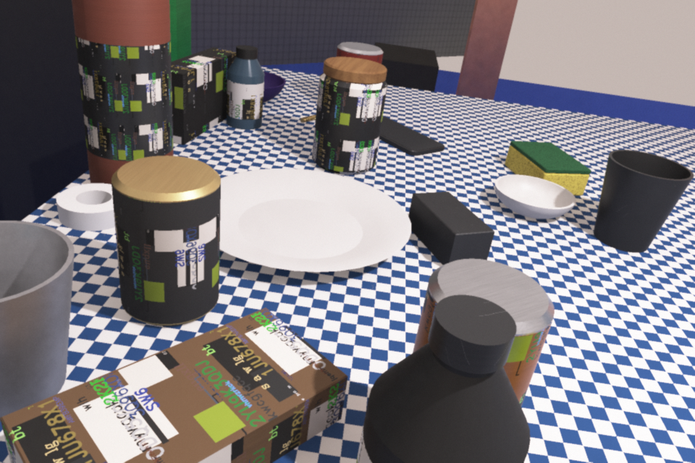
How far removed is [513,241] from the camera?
2.028 ft

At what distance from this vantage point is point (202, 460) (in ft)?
0.93

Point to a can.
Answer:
[167,238]

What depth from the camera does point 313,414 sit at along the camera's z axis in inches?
13.38

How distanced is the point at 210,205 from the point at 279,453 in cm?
17.1

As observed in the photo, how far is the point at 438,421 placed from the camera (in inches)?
8.09

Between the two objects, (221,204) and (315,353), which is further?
(221,204)

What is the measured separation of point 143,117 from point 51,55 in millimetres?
645

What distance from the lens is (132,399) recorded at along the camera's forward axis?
31.1 centimetres

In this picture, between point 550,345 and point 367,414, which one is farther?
point 550,345

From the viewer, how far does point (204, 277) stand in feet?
1.38

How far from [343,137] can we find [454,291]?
433 mm

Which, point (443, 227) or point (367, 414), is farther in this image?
point (443, 227)

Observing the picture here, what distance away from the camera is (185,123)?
2.414 feet

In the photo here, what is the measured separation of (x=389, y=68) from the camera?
3.07 m

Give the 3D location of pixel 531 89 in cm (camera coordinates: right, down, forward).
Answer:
(150.8, -116.4, 466.0)

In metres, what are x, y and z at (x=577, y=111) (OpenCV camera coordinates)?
(1.696, -0.889, 4.200)

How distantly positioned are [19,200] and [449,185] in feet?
2.58
